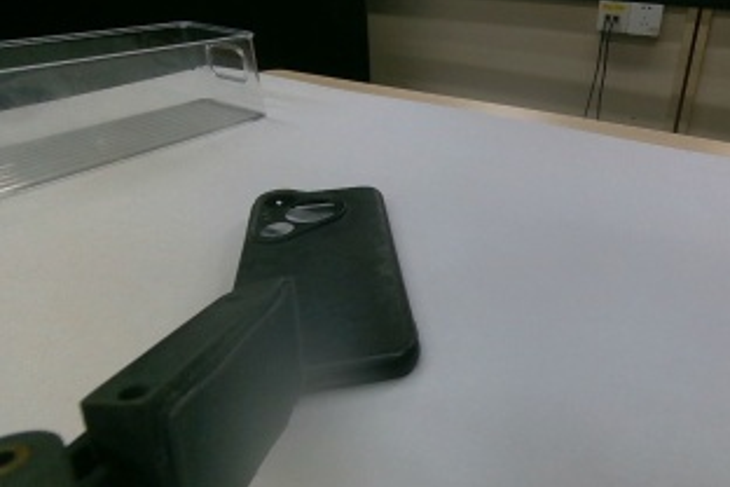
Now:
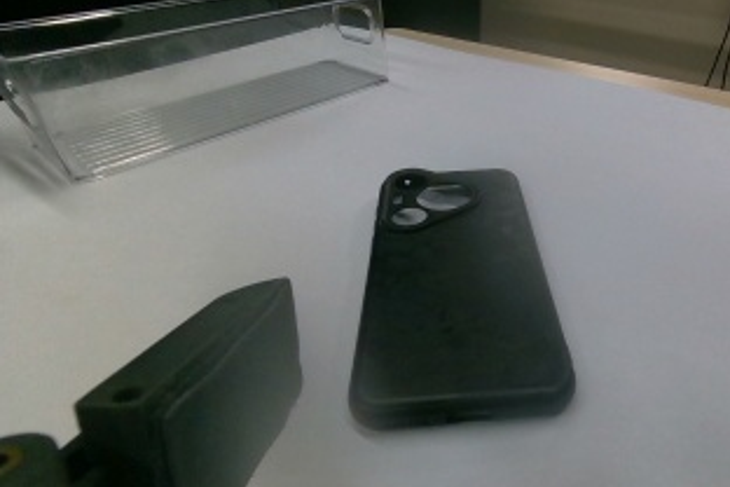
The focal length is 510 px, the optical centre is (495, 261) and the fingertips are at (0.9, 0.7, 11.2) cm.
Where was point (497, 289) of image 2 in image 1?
[354, 282]
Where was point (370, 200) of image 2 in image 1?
[242, 220]
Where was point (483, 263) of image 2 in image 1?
[343, 262]
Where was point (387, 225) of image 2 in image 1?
[255, 239]
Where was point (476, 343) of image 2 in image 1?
[332, 324]
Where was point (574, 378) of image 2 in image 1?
[419, 345]
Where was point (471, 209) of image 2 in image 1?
[335, 220]
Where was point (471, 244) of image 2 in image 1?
[333, 248]
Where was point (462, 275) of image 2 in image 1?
[323, 274]
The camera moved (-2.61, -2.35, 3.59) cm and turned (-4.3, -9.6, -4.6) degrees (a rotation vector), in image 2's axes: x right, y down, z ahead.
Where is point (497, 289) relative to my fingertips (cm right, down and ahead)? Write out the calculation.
In image 1: (354, 282)
Lens distortion: small
Without the rotation = (354, 282) rotated by (4.3, 9.6, 4.6) degrees = (443, 236)
Disparity in x = 443 - 497 = -54 px
Pixels from centre = 443 - 495 = -52 px
Depth = (focal length * move right - pixels from centre * move ahead) / disparity = (510 * (-2.61) - (-52) * 3.59) / (-54) = (-1331.1 - (-186.68)) / (-54) = -1144.42 / (-54) = 21.2 cm
Right of the camera = (x - centre x) * depth / focal length = (497 - 495) * 21.2 / 510 = 0.1 cm
Down from the camera = (y - centre y) * depth / focal length = (289 - 261) * 21.2 / 510 = 1.2 cm
Offset = (right, down, depth) - fingertips = (0.1, 1.2, 21.2) - (0.9, 0.7, 11.2) = (-0.8, 0.5, 10.0) cm
Between the fingers? no
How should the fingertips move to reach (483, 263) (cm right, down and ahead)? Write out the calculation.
In image 1: (343, 262)
Lens distortion: small
Without the rotation = (343, 262) rotated by (4.3, 9.6, 4.6) degrees = (434, 216)
Disparity in x = 434 - 483 = -49 px
Pixels from centre = 434 - 495 = -61 px
Depth = (focal length * move right - pixels from centre * move ahead) / disparity = (510 * (-2.61) - (-61) * 3.59) / (-49) = (-1331.1 - (-218.99)) / (-49) = -1112.11 / (-49) = 22.7 cm
Right of the camera = (x - centre x) * depth / focal length = (483 - 495) * 22.7 / 510 = -0.5 cm
Down from the camera = (y - centre y) * depth / focal length = (263 - 261) * 22.7 / 510 = 0.1 cm
Offset = (right, down, depth) - fingertips = (-0.5, 0.1, 22.7) - (0.9, 0.7, 11.2) = (-1.4, -0.6, 11.5) cm
Between the fingers? no
